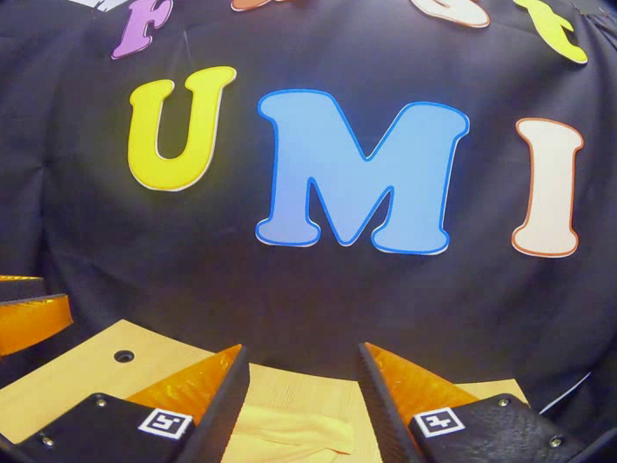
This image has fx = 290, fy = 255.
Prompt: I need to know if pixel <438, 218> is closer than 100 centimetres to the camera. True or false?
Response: True

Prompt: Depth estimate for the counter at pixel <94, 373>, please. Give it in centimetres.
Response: Approximately 43 centimetres

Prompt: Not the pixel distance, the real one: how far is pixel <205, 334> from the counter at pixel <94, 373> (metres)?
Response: Approximately 0.33 metres

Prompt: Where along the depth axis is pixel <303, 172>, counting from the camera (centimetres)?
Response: Approximately 48 centimetres

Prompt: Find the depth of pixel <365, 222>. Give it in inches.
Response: Approximately 19 inches

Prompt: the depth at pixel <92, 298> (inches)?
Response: Approximately 23 inches

